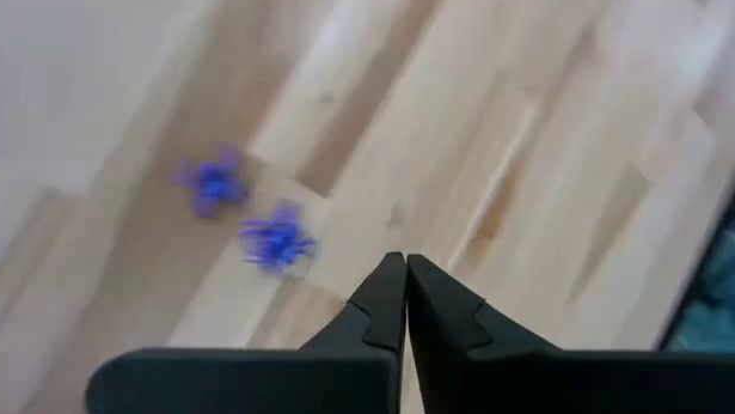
how far the Halloween decoration near 274,241 from the spot at 319,131
Options: 3.6 centimeters | 8.7 centimeters | 2.3 centimeters | 5.6 centimeters
Answer: 5.6 centimeters
Roughly how far is the spot at 152,29 from the spot at 617,224 in the actual scene?
Options: 30.8 centimeters | 21.0 centimeters
Answer: 30.8 centimeters
In terms of distance from the camera, by what margin does the Halloween decoration near 274,241 exceed the spot at 112,25?
Options: 1.7 centimeters | 2.5 centimeters | 3.7 centimeters
Answer: 3.7 centimeters
